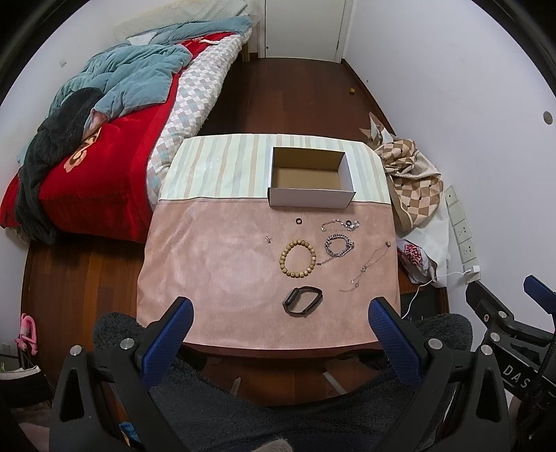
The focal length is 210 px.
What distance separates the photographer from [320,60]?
178.8 cm

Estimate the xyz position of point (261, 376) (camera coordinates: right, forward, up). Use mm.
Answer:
(-71, 695, -540)

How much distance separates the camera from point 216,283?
403mm

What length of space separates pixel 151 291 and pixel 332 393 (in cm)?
76.3

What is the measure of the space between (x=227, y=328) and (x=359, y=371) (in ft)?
2.17

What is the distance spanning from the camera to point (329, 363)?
0.72 meters

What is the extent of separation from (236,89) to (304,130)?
77.0 centimetres

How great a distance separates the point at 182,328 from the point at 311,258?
14.01 inches

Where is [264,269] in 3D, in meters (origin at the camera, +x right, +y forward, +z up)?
(-0.030, 0.419, -0.066)

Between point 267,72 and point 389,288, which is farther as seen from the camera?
point 267,72

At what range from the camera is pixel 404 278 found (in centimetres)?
85.6

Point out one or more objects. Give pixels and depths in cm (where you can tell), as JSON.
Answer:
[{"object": "thin silver bracelet", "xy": [346, 224]}, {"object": "tiny earring", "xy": [268, 239], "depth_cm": 44.3}, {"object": "fine necklace", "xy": [363, 269]}, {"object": "open white box", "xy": [311, 198], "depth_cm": 44.4}, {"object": "heavy silver chain", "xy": [339, 246]}, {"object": "black band", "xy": [303, 301]}]

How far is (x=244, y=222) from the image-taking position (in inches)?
18.00

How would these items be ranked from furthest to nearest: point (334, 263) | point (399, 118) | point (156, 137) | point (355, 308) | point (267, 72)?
point (267, 72) → point (399, 118) → point (156, 137) → point (334, 263) → point (355, 308)

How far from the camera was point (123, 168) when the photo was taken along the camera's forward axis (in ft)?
1.49

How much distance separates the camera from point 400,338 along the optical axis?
73 mm

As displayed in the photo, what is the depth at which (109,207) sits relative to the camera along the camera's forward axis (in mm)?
524

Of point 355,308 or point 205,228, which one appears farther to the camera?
point 205,228
